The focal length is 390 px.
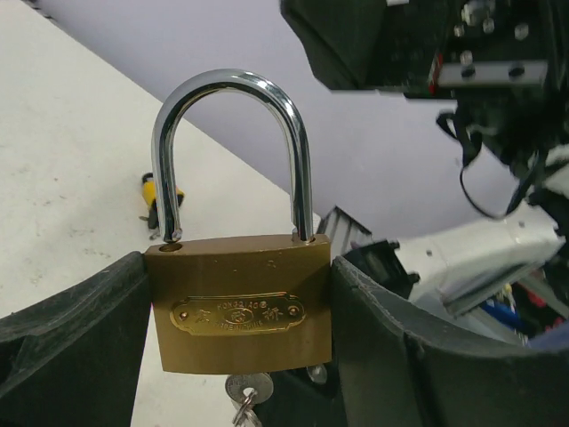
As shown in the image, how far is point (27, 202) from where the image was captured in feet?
1.329

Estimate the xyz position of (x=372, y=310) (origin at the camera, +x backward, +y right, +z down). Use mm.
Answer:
(-93, 21, 23)

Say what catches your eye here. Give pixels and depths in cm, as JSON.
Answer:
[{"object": "gold lock", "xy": [242, 311], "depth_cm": 13.6}]

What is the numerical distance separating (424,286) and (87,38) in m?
0.770

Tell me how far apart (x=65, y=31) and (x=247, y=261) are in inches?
33.45

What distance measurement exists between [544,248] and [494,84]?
35.4 centimetres

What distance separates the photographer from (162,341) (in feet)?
0.452

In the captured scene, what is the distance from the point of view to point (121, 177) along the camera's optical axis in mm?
516

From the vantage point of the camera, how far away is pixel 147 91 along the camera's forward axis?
766 mm

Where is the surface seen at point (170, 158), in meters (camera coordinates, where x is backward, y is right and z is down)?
(-0.131, -0.040, -0.019)

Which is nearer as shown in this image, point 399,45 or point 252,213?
point 399,45

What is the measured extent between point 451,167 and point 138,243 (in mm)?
536

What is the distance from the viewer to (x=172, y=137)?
129 millimetres

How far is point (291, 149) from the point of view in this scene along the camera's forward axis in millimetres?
129

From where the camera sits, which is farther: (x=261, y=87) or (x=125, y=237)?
(x=125, y=237)

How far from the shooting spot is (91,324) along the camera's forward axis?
3.34 inches

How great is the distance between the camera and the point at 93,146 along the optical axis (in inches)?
20.70

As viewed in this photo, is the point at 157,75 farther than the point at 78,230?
Yes
